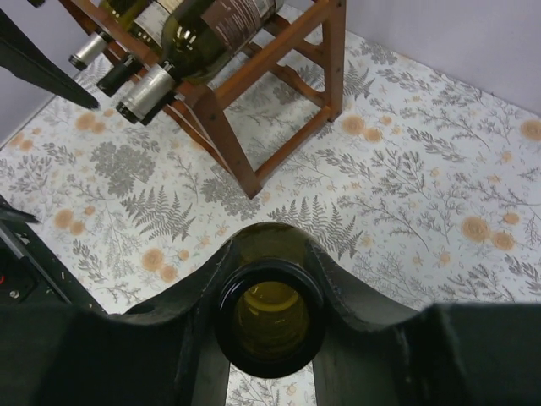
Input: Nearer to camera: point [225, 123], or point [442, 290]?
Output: point [225, 123]
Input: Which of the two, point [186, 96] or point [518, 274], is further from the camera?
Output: point [518, 274]
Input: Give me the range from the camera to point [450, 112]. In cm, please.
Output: 57.6
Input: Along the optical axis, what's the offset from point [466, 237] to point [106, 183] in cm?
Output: 14.4
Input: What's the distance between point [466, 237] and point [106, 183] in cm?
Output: 64.4
